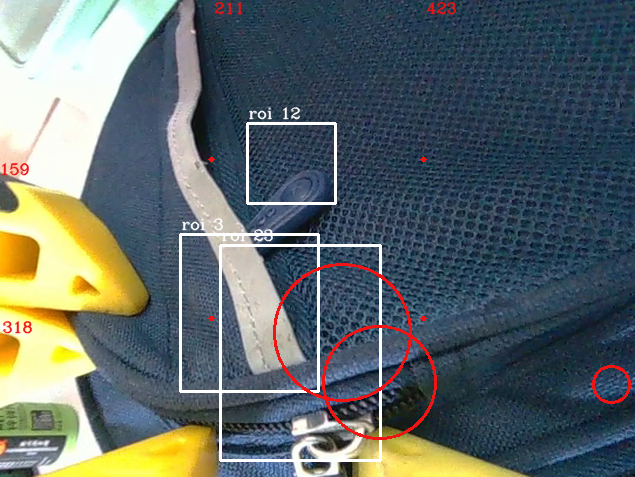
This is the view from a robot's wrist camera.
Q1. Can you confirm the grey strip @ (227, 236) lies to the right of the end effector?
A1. No.

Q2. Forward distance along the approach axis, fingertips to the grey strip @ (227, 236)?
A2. 26 mm forward.

